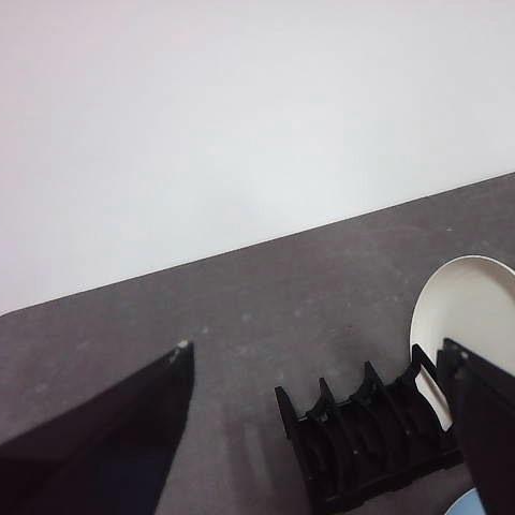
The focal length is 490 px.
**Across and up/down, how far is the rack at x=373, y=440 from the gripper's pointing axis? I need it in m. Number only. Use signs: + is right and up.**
0.063, -0.307

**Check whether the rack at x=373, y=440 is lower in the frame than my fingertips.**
yes

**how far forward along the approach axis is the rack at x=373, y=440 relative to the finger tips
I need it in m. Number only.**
0.321

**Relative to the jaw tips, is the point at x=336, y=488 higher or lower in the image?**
lower

